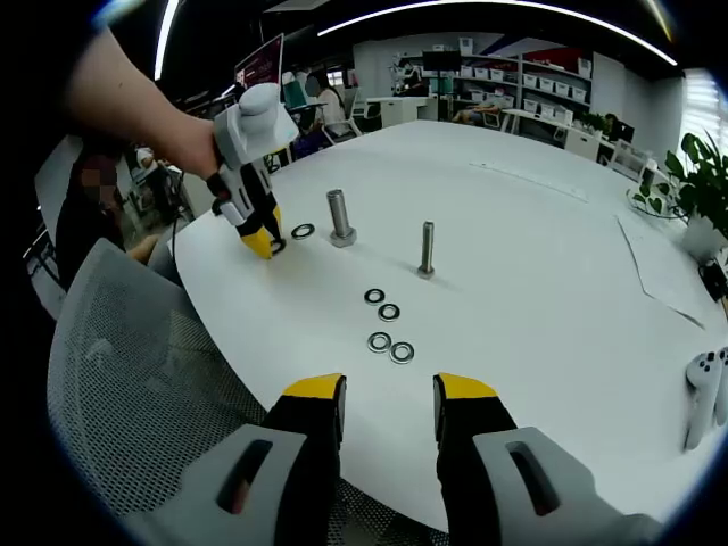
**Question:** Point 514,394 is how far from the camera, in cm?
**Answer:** 14.5 centimetres

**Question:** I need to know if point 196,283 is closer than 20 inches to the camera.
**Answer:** Yep

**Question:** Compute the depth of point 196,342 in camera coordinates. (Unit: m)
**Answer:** 0.204 metres

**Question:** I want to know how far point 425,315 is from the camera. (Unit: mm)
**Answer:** 210 millimetres

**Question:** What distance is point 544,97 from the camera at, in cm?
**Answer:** 269.6 centimetres

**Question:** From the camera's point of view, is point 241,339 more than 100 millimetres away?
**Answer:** Yep

